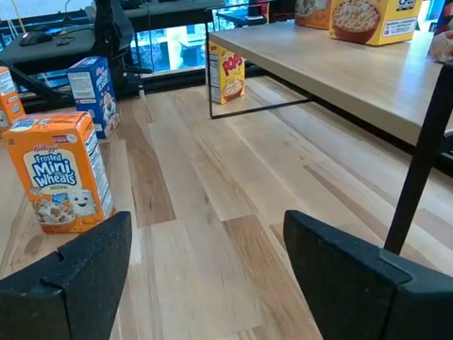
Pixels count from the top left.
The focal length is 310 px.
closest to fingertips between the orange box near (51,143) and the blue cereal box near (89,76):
The orange box
